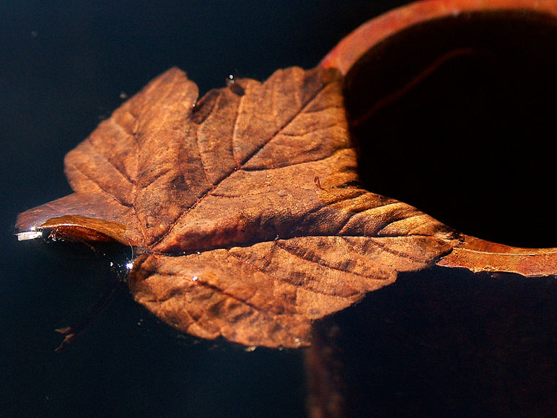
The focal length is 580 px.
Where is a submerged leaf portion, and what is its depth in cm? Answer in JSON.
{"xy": [241, 205], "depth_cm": 13.4}
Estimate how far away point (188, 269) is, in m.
0.126
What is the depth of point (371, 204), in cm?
13.7
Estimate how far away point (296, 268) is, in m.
0.128
